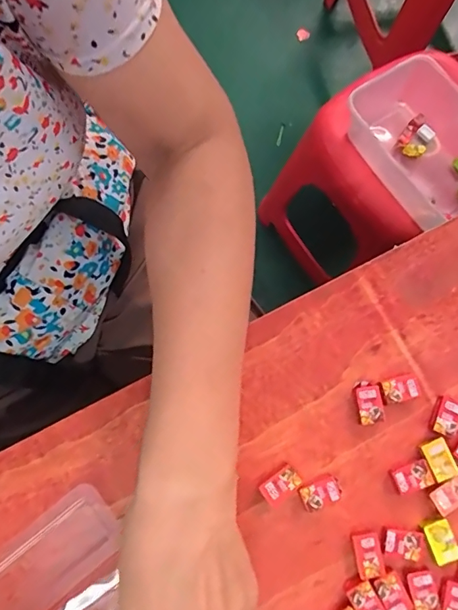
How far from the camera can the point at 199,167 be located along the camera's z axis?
269mm

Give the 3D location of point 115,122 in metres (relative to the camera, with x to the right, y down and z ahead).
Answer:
(-0.067, -0.107, 0.270)

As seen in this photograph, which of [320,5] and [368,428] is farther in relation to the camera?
[320,5]

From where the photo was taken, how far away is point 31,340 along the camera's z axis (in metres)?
0.36

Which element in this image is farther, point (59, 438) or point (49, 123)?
point (59, 438)

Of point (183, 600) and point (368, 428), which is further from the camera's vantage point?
point (368, 428)

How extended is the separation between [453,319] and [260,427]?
161 mm

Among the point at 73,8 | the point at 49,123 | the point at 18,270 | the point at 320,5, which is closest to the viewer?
the point at 73,8

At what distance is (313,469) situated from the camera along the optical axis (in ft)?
1.02

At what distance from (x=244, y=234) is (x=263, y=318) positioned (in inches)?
2.98

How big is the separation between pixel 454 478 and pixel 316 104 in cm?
99.7

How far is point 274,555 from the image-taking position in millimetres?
301

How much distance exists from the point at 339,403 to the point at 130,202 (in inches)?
9.56

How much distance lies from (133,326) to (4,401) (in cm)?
13.0

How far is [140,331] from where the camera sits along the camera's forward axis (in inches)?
15.80

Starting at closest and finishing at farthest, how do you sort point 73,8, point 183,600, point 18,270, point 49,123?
point 73,8 → point 183,600 → point 49,123 → point 18,270

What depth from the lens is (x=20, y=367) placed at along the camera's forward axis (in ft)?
1.20

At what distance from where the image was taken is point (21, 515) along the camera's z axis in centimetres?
29.9

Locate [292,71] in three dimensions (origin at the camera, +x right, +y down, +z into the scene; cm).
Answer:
(16.1, -59.2, 116.6)

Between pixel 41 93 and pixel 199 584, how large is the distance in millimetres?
260

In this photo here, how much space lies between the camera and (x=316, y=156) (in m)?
0.72

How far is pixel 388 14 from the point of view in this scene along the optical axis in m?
1.09

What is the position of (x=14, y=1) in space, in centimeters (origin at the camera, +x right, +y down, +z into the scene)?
(-9.3, -13.1, 19.9)
